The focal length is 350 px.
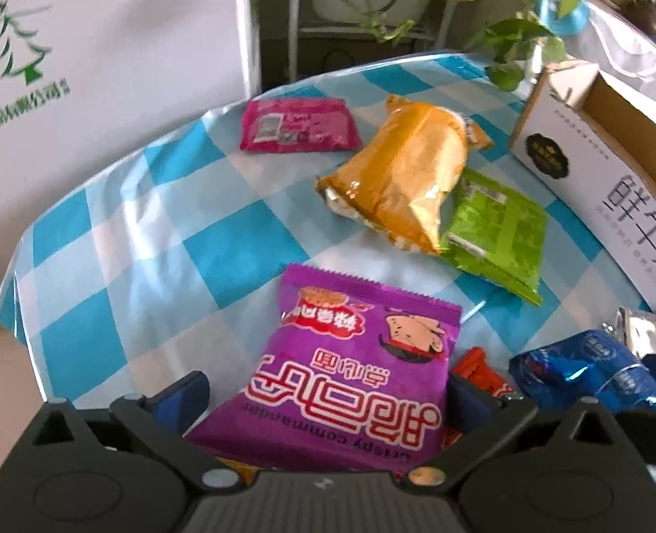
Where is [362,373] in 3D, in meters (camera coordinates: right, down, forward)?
(0.012, 0.038, 0.121)

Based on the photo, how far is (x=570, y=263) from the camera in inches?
7.88

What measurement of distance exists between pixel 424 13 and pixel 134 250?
557mm

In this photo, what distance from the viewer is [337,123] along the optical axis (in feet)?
0.787

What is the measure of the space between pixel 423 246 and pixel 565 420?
4.50 inches

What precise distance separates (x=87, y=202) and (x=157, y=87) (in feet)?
0.362

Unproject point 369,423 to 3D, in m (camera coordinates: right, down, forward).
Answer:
(0.014, 0.051, 0.107)

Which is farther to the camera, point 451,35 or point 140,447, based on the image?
point 451,35

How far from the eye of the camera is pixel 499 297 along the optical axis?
0.597 ft

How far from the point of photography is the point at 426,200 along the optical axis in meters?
0.169

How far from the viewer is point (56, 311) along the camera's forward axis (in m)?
0.167

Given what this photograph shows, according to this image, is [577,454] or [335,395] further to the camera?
[335,395]

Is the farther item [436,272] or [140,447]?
[436,272]

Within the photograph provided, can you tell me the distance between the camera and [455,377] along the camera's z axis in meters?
0.124

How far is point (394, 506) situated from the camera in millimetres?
48

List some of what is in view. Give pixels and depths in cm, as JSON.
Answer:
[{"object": "blue-and-white checked tablecloth", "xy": [149, 240], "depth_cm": 19.4}, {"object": "pink pack", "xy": [300, 124], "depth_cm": 24.1}, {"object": "green pack", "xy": [492, 230], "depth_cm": 18.9}, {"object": "orange pack", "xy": [403, 178], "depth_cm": 17.0}, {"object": "purple snack pack", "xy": [356, 376], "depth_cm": 12.0}, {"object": "white cabinet", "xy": [92, 47], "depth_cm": 18.6}]

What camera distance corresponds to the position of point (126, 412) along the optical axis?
7.7 cm

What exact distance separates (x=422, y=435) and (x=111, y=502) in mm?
95
